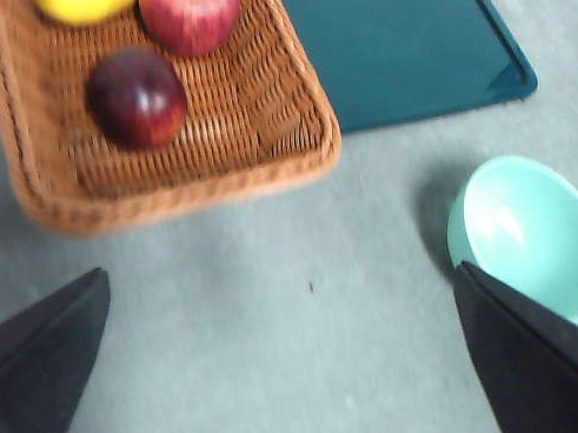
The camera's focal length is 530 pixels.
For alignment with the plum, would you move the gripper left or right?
Left.
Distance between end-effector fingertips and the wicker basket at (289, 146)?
0.247 m.
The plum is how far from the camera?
0.313 m.
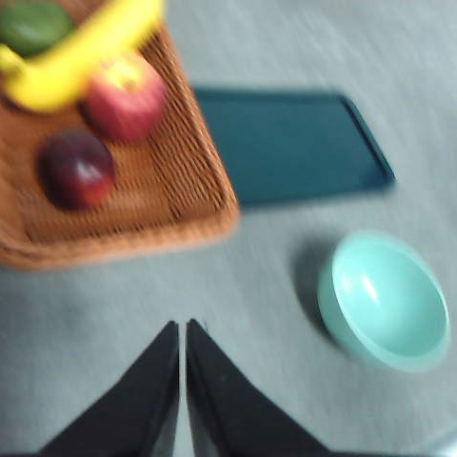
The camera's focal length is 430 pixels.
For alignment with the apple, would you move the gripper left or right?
Left.
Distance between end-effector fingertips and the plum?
0.220 m.
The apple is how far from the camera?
0.355 m.
